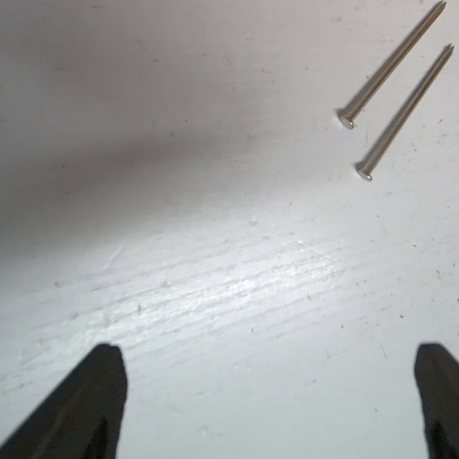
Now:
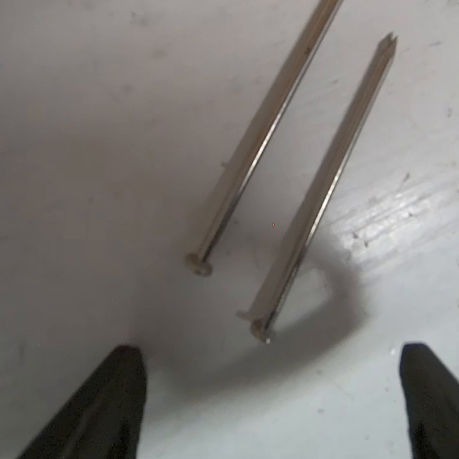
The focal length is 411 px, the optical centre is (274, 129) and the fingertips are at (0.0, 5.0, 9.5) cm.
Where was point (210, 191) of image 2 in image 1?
[359, 88]
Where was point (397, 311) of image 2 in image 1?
[420, 195]
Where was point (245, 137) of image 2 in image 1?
[380, 67]
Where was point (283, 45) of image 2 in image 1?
[407, 28]
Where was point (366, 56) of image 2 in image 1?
[438, 50]
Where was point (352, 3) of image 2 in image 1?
[439, 21]
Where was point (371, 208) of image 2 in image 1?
[422, 131]
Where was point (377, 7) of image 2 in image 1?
[447, 28]
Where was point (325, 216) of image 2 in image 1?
[404, 125]
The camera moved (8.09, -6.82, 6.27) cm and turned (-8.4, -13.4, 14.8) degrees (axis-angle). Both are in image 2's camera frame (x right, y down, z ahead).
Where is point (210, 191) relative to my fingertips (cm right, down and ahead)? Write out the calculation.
In image 1: (359, 88)
Lens distortion: small
Without the rotation = (359, 88) rotated by (8.4, 13.4, -14.8) degrees = (446, -16)
Parallax in x = 446 − 210 = 236 px
Pixels from centre = 446 − 274 = 172 px
Depth = (focal length × move right − pixels from centre × move ahead) / parallax = (411 × 8.09 − 172 × 6.27) / 236 = (3324.99 − 1078.44) / 236 = 2246.55 / 236 = 9.5 cm
Right of the camera = (x − centre x) × depth / focal length = (210 − 274) × 9.5 / 411 = -1.5 cm
Down from the camera = (y − centre y) × depth / focal length = (191 − 129) × 9.5 / 411 = 1.4 cm
From the fingertips = (right, down, depth) − fingertips = (-1.5, 1.4, 9.5) − (0.0, 5.0, 9.5) = (-1.5, -3.6, 0.0) cm
Is that point where the fingertips would close? no
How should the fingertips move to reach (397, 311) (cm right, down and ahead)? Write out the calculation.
In image 1: (420, 195)
Lens distortion: small
Without the rotation = (420, 195) rotated by (8.4, 13.4, -14.8) degrees = (544, 82)
Parallax in y = 82 − 311 = -229 px
Pixels from centre = 82 − 129 = -47 px
Depth = (focal length × move down − pixels from centre × move ahead) / parallax = (411 × (-6.82) − (-47) × 6.27) / (-229) = (-2803.02 − (-294.69)) / (-229) = -2508.33 / (-229) = 11.0 cm
Right of the camera ≈ 3.3 cm
Down from the camera ≈ 4.5 cm
From the fingertips = (right, down, depth) − fingertips = (3.3, 4.5, 11.0) − (0.0, 5.0, 9.5) = (3.3, -0.5, 1.5) cm
Is that point where the fingertips would close? maybe
